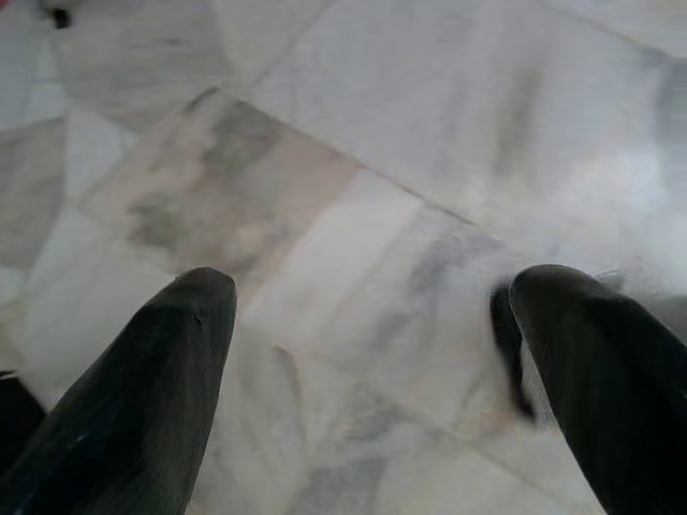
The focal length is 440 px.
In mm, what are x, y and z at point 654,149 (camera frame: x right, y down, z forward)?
(400, -143, 574)

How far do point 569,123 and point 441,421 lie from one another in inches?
17.49

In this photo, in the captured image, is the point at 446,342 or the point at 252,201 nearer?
the point at 446,342

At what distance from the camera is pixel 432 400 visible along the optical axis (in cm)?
60.8

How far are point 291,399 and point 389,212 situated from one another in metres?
0.313

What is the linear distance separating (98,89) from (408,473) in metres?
0.853

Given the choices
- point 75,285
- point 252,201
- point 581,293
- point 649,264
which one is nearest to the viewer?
point 581,293

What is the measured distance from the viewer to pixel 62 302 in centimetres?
80.7

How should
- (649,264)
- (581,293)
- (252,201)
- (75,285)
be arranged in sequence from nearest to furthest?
(581,293) → (649,264) → (252,201) → (75,285)

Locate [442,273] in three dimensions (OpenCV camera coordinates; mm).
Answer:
(131, 21, 615)

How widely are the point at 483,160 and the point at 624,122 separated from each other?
18.6cm

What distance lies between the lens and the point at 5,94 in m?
0.845

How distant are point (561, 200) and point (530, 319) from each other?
22.15 inches

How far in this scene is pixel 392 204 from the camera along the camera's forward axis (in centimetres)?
63.4

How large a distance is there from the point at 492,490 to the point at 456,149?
1.546 feet

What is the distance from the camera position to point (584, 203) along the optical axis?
0.585 metres

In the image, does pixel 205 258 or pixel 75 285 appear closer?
pixel 205 258

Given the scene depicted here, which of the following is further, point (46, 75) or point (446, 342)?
point (46, 75)

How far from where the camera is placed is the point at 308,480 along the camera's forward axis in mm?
641

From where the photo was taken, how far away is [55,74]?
0.826 m

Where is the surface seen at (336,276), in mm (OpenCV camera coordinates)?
(-20, 27, 646)

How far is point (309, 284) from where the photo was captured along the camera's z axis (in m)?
0.654

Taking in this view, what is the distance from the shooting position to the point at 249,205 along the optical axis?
68.2 cm
